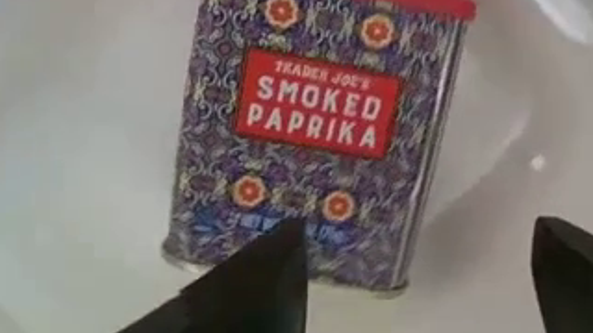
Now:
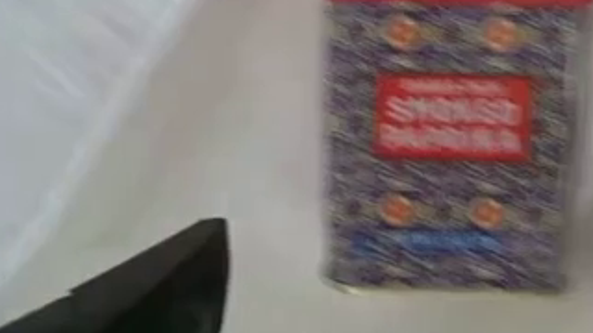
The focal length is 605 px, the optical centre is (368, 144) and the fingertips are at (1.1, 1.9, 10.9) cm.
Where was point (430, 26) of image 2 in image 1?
[311, 10]
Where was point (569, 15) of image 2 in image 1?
[445, 25]
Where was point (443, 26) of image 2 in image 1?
[324, 13]
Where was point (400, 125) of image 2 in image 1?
[266, 105]
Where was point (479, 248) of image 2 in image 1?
[326, 241]
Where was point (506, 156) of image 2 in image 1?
[365, 152]
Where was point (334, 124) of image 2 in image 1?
[198, 93]
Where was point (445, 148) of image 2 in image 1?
[307, 136]
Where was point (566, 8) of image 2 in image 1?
[442, 18]
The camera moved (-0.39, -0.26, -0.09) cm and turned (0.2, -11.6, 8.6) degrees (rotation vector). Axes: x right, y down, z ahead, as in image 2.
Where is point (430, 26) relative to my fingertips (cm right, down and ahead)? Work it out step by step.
In image 1: (311, 10)
Lens distortion: small
Without the rotation = (311, 10) rotated by (-0.2, 11.6, -8.6) degrees = (414, 13)
Parallax in x = 414 - 430 = -16 px
Pixels from centre = 414 - 368 = 46 px
Depth = (focal length · move right - pixels from centre · move ahead) / parallax = (605 · (-0.39) - 46 · (-0.09)) / (-16) = (-235.95 - (-4.14)) / (-16) = -231.81 / (-16) = 14.5 cm
Right of the camera = (x - centre x) · depth / focal length = (430 - 368) · 14.5 / 605 = 1.5 cm
Down from the camera = (y - centre y) · depth / focal length = (26 - 144) · 14.5 / 605 = -2.8 cm
Offset = (right, down, depth) - fingertips = (1.5, -2.8, 14.5) - (1.1, 1.9, 10.9) = (0.4, -4.7, 3.6) cm
Between the fingers? no
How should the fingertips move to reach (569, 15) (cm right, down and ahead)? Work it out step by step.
In image 1: (445, 25)
Lens distortion: small
Without the rotation = (445, 25) rotated by (-0.2, 11.6, -8.6) degrees = (554, 2)
Parallax in x = 554 - 569 = -15 px
Pixels from centre = 554 - 368 = 186 px
Depth = (focal length · move right - pixels from centre · move ahead) / parallax = (605 · (-0.39) - 186 · (-0.09)) / (-15) = (-235.95 - (-16.74)) / (-15) = -219.21 / (-15) = 14.6 cm
Right of the camera = (x - centre x) · depth / focal length = (569 - 368) · 14.6 / 605 = 4.9 cm
Down from the camera = (y - centre y) · depth / focal length = (15 - 144) · 14.6 / 605 = -3.1 cm
Offset = (right, down, depth) - fingertips = (4.9, -3.1, 14.6) - (1.1, 1.9, 10.9) = (3.8, -5.0, 3.7) cm
Between the fingers? no
